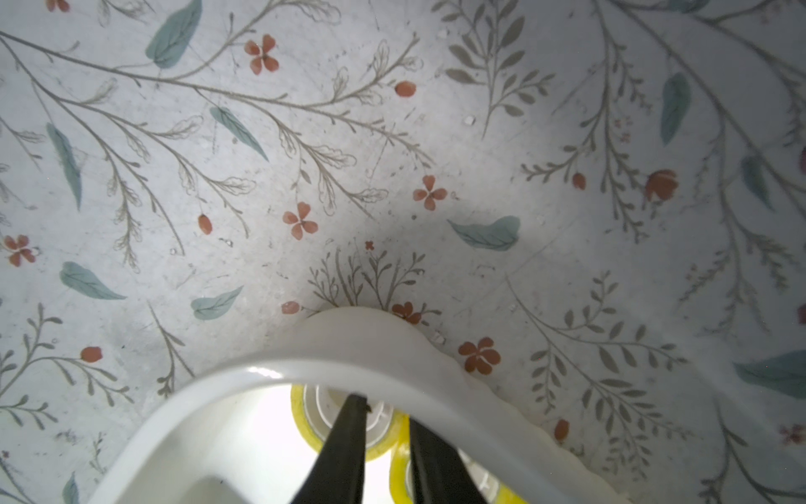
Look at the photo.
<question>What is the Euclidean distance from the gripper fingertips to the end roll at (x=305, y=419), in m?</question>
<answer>0.052 meters</answer>
